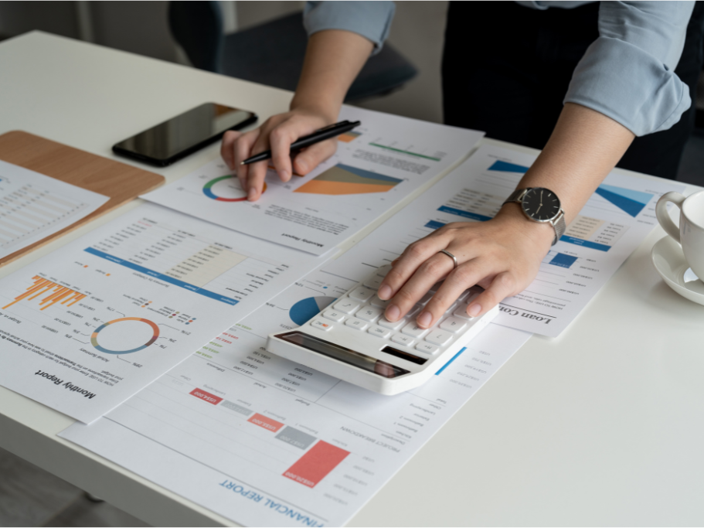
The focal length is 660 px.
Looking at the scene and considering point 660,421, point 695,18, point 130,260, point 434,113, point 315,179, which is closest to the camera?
point 660,421

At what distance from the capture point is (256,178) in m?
0.87

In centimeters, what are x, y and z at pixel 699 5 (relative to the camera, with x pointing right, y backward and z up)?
(56, -108, 42)

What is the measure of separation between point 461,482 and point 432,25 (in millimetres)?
2550

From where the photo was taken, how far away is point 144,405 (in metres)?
0.55

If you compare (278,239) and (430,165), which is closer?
(278,239)

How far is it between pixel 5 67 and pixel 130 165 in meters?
0.50

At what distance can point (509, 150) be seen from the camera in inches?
38.5

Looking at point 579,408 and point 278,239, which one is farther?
point 278,239

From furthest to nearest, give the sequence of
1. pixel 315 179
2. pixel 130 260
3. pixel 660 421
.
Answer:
pixel 315 179 > pixel 130 260 > pixel 660 421

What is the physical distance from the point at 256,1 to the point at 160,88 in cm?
212

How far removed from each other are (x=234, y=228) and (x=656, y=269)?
0.47m

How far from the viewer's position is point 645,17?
2.55ft

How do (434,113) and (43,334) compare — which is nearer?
(43,334)

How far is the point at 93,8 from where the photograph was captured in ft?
11.2

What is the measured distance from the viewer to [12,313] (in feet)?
2.14

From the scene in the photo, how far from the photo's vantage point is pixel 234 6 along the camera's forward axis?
2953 mm

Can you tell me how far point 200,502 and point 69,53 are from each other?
1.10m

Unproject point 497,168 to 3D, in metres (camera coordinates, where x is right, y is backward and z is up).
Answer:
(0.20, -0.93, 0.13)

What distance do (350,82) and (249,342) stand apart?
610 millimetres

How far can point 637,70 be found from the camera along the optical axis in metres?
0.77

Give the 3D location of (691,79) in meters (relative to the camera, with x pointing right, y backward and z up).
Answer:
(0.58, -1.13, 0.31)

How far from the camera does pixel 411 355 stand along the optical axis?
0.58 meters
